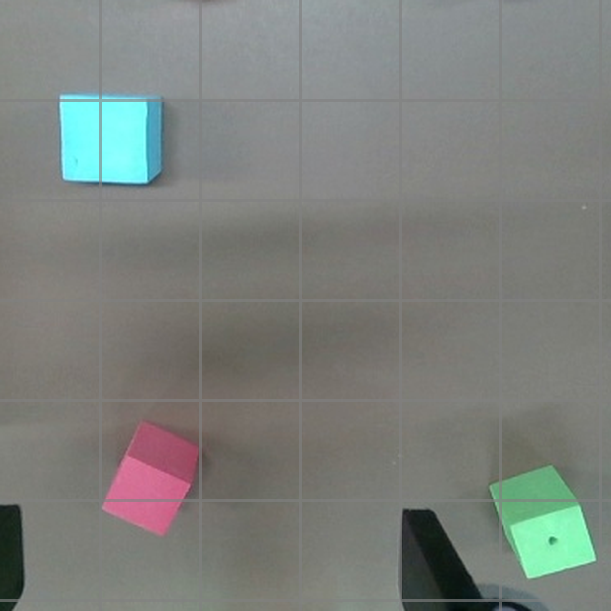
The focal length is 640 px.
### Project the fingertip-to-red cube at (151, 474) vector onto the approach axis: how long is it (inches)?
14 inches

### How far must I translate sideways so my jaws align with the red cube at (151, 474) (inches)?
Left: 3 inches

